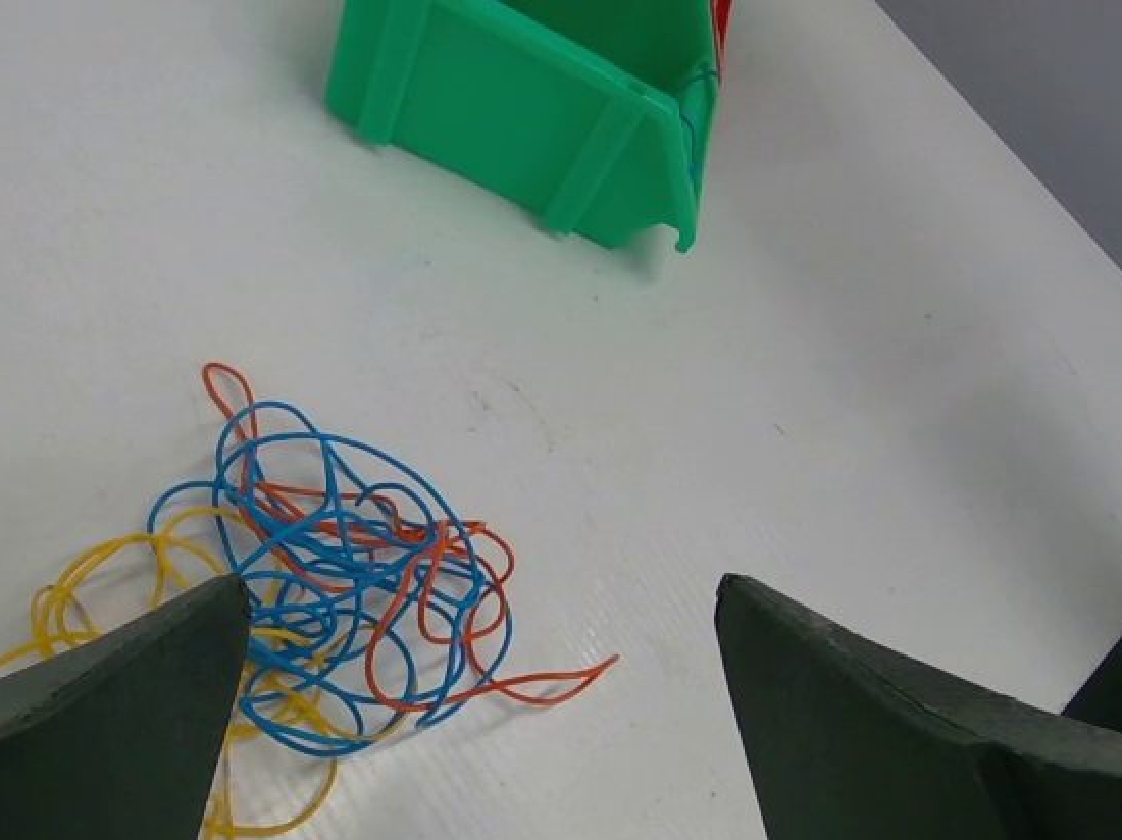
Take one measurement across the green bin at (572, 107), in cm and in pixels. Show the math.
Actual span ≈ 16.1 cm
Edges: (351, 125), (710, 125)
Apparent span = 710 - 351 = 359 px
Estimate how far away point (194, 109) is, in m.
0.325
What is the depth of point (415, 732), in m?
0.245
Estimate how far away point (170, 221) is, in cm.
29.7
